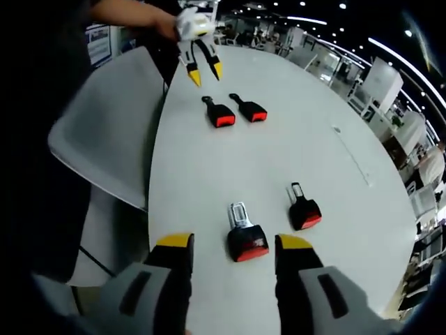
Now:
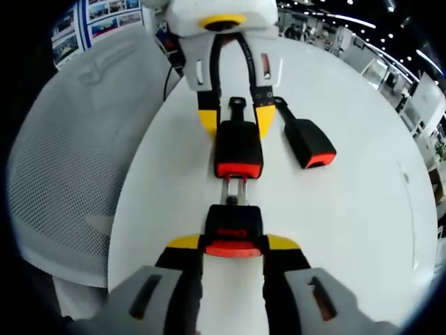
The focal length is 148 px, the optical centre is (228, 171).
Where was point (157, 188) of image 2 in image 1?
[180, 136]
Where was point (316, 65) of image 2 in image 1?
[260, 69]
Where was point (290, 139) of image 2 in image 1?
[242, 112]
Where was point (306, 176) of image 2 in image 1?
[253, 127]
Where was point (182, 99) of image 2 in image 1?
[177, 99]
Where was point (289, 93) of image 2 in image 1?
[239, 91]
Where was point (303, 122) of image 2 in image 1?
[248, 102]
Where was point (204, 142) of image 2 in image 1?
[199, 116]
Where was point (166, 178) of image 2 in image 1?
[184, 132]
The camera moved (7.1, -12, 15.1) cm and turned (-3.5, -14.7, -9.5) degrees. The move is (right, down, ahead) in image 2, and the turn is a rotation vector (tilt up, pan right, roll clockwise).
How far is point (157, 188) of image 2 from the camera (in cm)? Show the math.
Same point in image 1: (180, 136)
Lens distortion: too large to triangulate
Estimated depth ≈ 15.4 cm
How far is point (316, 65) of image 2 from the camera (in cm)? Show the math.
Same point in image 1: (260, 69)
Lens distortion: too large to triangulate
Estimated depth ≈ 42.7 cm
